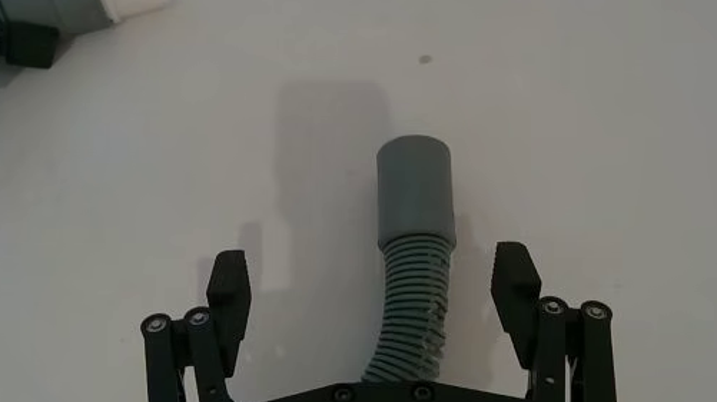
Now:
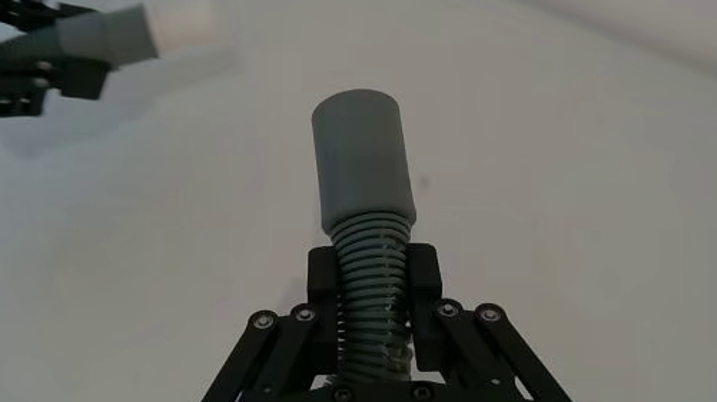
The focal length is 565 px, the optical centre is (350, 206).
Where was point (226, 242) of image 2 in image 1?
[232, 178]
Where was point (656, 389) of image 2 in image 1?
[662, 322]
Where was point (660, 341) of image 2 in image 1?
[667, 276]
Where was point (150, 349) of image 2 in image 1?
[159, 285]
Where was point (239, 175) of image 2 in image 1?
[243, 110]
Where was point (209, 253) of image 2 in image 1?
[215, 190]
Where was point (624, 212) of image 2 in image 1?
[633, 151]
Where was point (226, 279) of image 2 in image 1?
[234, 216]
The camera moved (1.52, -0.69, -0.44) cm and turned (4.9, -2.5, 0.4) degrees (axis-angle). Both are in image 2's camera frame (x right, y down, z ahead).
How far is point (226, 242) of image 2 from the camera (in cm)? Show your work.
In image 1: (232, 178)
Lens distortion: small
Corrected for the turn = (232, 178) rotated by (-4.9, 2.5, -0.4) degrees = (258, 227)
Parallax in x = 258 - 226 = 32 px
Pixels from centre = 258 - 350 = -92 px
Depth = (focal length × move right - pixels from centre × move ahead) / parallax = (565 × 1.52 - (-92) × (-0.44)) / 32 = (858.8 - 40.48) / 32 = 818.32 / 32 = 25.6 cm
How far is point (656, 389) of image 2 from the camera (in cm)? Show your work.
In image 1: (662, 322)
Lens distortion: small
Corrected for the turn = (662, 322) rotated by (-4.9, 2.5, -0.4) degrees = (703, 375)
Parallax in x = 703 - 656 = 47 px
Pixels from centre = 703 - 350 = 353 px
Depth = (focal length × move right - pixels from centre × move ahead) / parallax = (565 × 1.52 - 353 × (-0.44)) / 47 = (858.8 - (-155.32)) / 47 = 1014.12 / 47 = 21.6 cm
